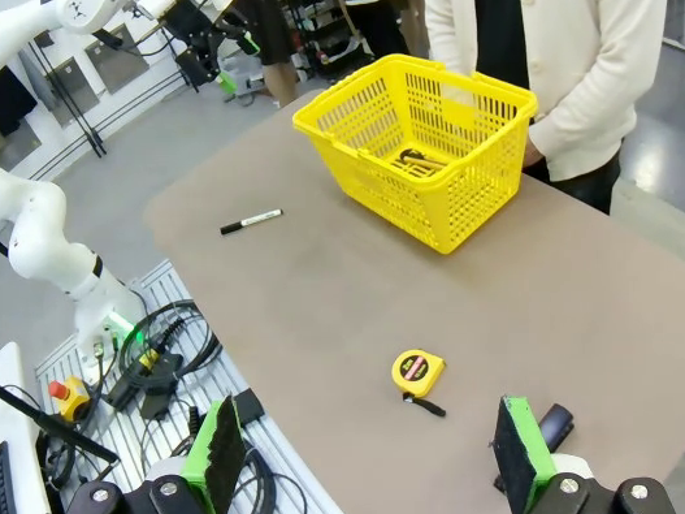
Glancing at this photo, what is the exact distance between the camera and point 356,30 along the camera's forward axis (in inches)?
89.26

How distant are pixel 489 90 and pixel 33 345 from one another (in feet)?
9.341

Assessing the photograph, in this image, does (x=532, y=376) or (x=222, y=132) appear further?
(x=222, y=132)

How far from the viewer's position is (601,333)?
562 mm

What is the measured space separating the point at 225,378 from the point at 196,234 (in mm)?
310

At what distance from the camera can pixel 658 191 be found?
1.771 meters

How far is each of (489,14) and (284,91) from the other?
6.844 feet

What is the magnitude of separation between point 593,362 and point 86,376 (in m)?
1.056

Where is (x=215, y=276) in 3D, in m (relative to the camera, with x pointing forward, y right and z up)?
(0.877, -0.243, -0.037)

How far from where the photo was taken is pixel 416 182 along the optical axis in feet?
1.928

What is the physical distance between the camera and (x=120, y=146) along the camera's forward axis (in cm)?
381.9

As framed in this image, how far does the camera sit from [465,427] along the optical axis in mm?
547

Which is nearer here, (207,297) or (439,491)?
(439,491)

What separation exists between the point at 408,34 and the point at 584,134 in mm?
2150

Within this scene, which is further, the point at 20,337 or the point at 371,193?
the point at 20,337

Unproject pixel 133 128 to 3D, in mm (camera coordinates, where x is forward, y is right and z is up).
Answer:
(4003, -1962, 1200)

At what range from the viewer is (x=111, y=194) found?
3.243m

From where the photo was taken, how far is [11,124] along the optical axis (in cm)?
324.8

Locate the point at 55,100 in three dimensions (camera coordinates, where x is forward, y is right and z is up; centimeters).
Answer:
(351.8, -258.4, 139.4)

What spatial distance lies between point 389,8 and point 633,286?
2063mm

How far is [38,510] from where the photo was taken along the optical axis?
71.5 cm

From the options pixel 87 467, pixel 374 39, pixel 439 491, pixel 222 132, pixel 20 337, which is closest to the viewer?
pixel 439 491

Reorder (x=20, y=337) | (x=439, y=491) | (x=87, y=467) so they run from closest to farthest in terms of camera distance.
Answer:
(x=439, y=491) < (x=87, y=467) < (x=20, y=337)
